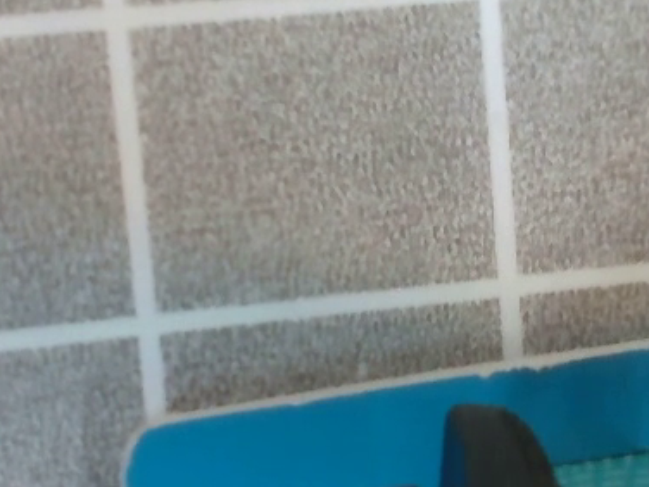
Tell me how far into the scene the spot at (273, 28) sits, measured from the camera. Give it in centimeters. 13.9 centimeters
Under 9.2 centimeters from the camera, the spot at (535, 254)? no
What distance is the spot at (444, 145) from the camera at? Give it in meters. 0.143 meters
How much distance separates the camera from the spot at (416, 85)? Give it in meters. 0.142 meters
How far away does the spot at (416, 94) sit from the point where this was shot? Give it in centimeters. 14.2 centimeters
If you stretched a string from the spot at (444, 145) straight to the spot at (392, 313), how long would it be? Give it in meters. 0.024 meters
